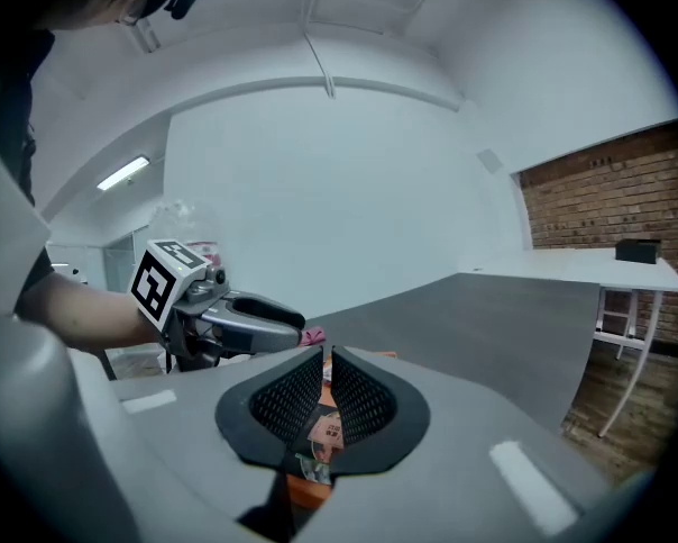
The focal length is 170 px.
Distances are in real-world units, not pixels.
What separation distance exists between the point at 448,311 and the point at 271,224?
78.8cm

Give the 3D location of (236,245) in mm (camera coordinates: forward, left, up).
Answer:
(675, 459, 114)

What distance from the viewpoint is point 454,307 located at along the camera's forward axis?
54.8 centimetres

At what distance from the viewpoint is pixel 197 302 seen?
13.2 centimetres

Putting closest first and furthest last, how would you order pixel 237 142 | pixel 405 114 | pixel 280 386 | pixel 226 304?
1. pixel 280 386
2. pixel 226 304
3. pixel 237 142
4. pixel 405 114

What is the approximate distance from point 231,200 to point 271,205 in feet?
0.619

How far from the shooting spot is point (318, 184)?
735 mm

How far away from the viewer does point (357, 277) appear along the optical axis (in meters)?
0.807

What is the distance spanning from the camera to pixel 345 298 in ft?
2.626

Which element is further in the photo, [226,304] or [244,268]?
[244,268]

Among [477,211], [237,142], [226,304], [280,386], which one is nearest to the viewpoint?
[280,386]

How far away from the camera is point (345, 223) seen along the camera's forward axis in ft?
2.546

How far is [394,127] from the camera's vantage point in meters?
0.804

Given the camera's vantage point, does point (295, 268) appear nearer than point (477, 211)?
Yes

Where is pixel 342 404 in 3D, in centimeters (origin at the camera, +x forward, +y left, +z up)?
(8.9, -0.3, -8.2)

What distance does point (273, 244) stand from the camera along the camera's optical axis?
2.334ft

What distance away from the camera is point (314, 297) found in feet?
2.524

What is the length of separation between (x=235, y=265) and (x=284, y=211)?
13.05 inches

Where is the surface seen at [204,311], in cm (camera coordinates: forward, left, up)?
(12.9, 12.4, -3.9)

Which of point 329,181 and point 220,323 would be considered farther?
point 329,181

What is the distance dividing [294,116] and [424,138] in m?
0.814

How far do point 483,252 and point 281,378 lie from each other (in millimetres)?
1426

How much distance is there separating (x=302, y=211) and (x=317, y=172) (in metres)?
0.211
